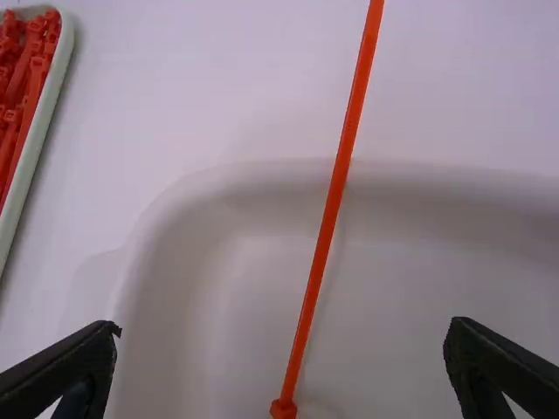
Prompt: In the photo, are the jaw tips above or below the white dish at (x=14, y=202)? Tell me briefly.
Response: In the photo, the jaw tips are below the white dish at (x=14, y=202).

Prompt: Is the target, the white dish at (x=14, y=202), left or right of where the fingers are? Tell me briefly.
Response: Left, judging by the image.

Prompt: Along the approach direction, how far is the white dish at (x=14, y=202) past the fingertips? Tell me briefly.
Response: Estimated 123 millimetres.

